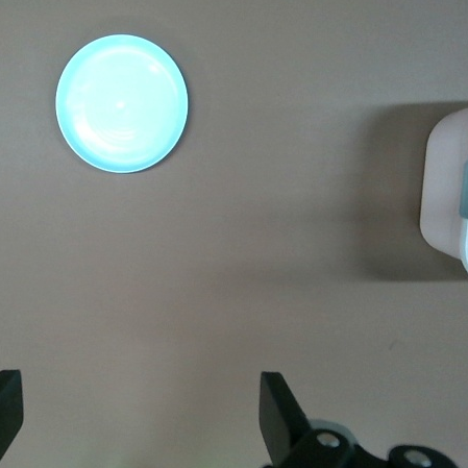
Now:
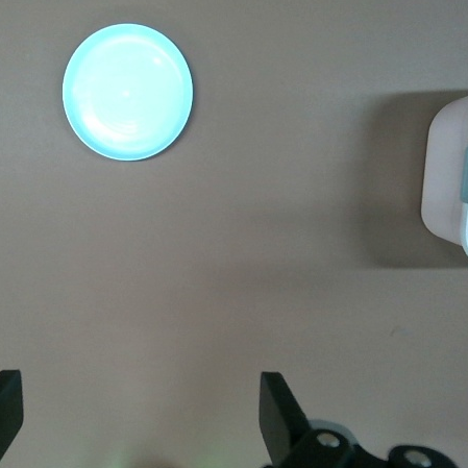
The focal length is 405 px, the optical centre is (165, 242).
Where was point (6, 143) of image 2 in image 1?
[0, 155]
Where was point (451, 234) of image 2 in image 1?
[451, 248]
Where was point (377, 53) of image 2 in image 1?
[375, 64]
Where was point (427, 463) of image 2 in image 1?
on the gripper
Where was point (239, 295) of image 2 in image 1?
[235, 308]
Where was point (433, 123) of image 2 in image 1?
[431, 135]
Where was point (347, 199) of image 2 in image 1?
[345, 211]
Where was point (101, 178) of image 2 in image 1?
[96, 190]
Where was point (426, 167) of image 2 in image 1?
[425, 179]
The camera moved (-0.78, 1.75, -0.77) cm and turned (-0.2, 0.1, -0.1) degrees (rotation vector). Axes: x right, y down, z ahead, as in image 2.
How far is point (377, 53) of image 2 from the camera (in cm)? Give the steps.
In image 1: (375, 64)
Lens distortion: small
With the camera's turn undone = (375, 64) rotated by (0.2, -0.1, 0.1) degrees = (375, 63)
Parallax in y = 63 − 53 = 10 px
Pixels from centre = 63 − 242 = -179 px
Depth = (focal length × move down − pixels from centre × move ahead) ÷ parallax = (405 × 1.75 − (-179) × (-0.77)) ÷ 10 = (708.75 − 137.83) ÷ 10 = 570.92 ÷ 10 = 57.1 cm
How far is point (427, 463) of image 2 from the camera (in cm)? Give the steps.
In image 1: it moves with the camera, so can't triangulate
Depth ≈ 9.4 cm
